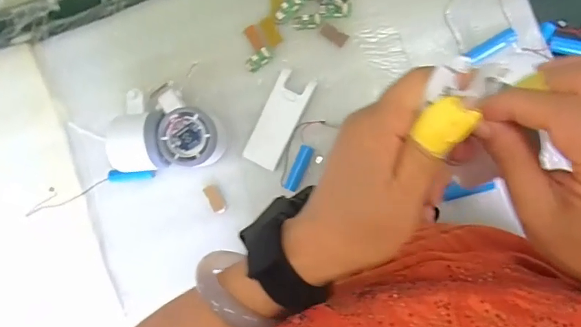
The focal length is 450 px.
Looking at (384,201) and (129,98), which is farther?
(129,98)

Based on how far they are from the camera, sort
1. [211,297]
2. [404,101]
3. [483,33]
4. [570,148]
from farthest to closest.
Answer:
[483,33]
[211,297]
[404,101]
[570,148]

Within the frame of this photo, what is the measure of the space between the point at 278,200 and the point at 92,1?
365 millimetres

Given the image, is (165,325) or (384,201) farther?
(165,325)

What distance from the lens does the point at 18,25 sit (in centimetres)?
52.5

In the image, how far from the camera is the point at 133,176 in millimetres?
487

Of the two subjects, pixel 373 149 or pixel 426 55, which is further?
pixel 426 55

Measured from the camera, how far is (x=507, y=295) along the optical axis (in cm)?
22.1

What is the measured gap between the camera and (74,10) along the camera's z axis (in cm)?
51.8

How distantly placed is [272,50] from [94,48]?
207 mm

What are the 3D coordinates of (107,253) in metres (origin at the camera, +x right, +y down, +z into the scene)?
(-0.203, 0.099, 0.500)

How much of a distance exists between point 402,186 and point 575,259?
96 millimetres

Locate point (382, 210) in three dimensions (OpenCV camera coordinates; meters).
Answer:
(0.045, 0.023, 0.222)

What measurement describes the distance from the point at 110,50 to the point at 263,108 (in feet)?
0.629

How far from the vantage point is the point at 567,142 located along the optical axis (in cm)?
20.0

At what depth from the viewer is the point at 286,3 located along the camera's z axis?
463 mm

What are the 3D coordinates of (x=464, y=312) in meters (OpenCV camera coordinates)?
(0.085, 0.072, 0.219)

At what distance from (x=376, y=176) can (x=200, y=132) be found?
25.9 cm

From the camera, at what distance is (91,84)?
0.512m

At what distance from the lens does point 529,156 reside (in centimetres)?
22.5

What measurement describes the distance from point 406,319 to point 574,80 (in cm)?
13.7

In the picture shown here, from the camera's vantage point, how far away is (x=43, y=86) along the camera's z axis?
0.516 meters

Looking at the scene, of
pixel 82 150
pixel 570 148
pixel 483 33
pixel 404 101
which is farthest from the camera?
pixel 82 150
